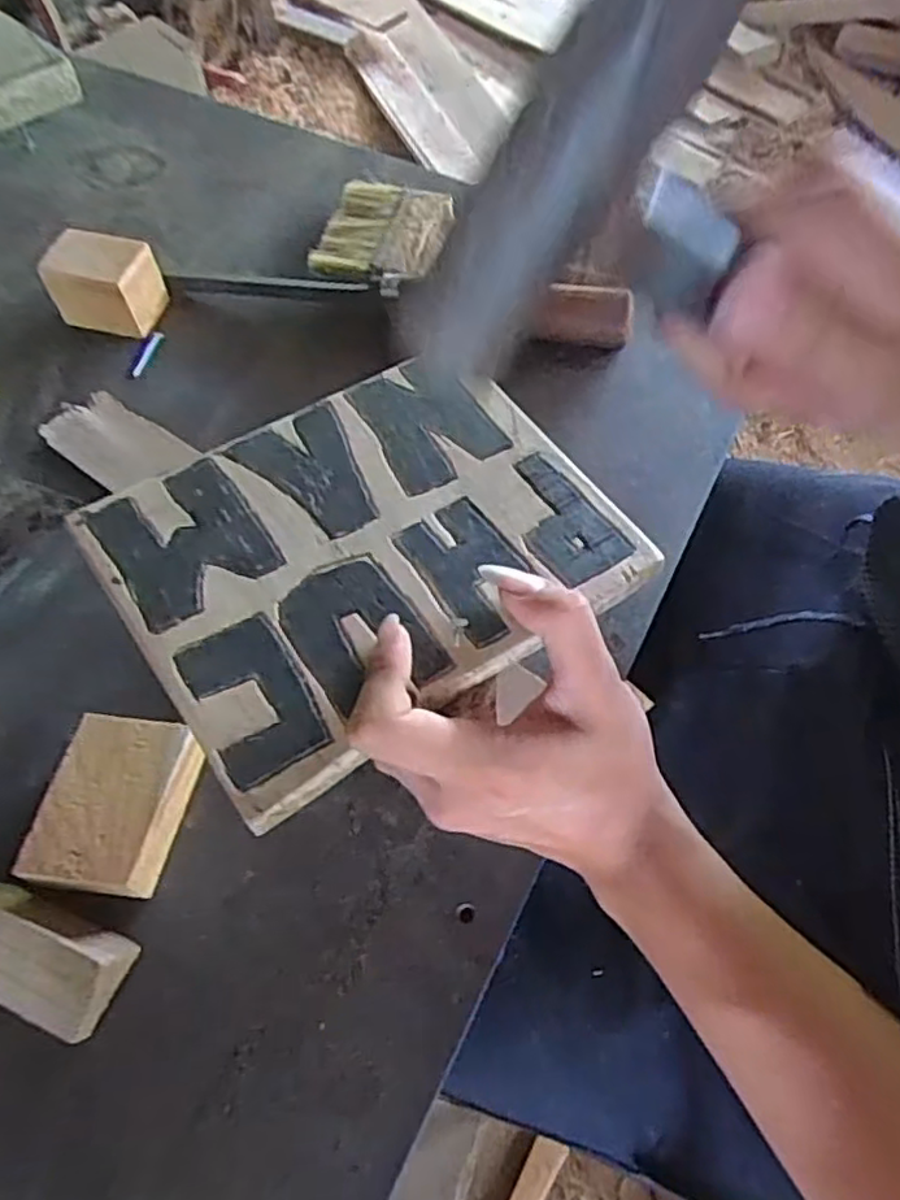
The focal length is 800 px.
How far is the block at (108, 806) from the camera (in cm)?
33.5
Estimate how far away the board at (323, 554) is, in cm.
30.9
